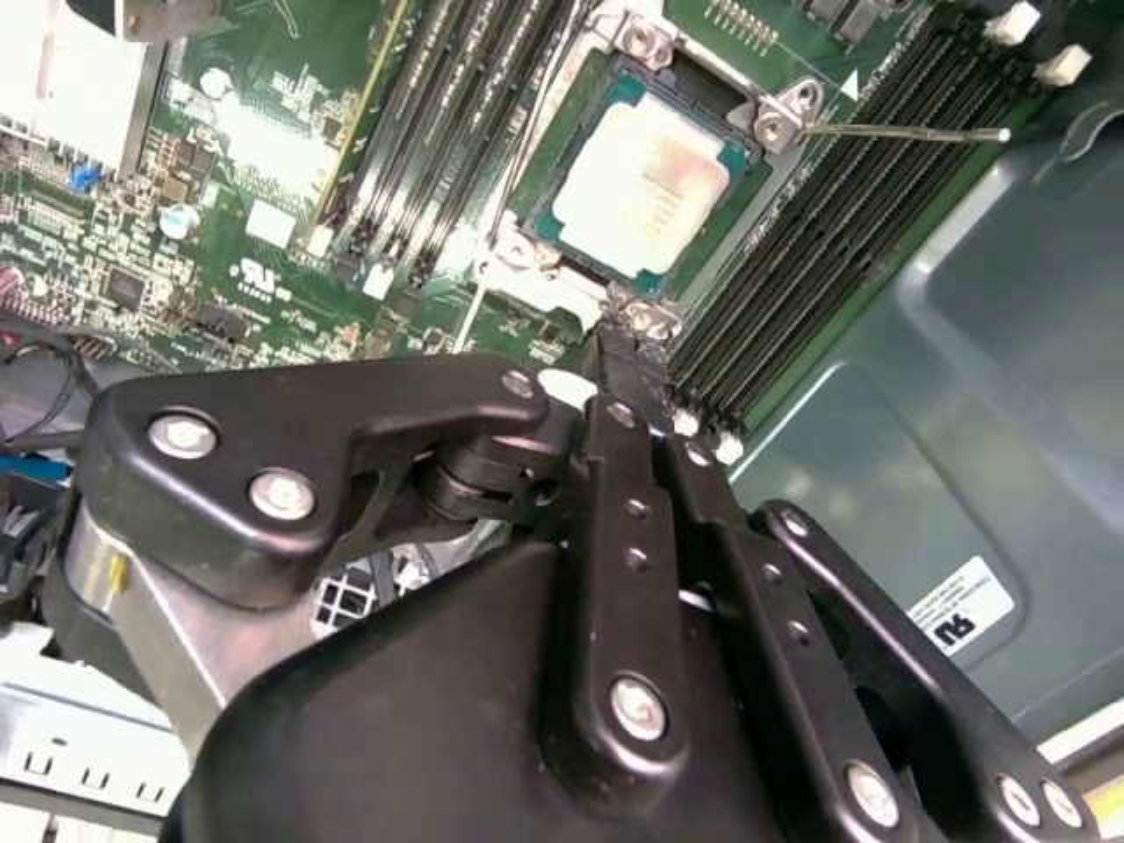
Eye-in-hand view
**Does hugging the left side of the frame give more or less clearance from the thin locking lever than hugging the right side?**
more

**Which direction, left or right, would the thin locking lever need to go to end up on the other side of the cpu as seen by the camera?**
left

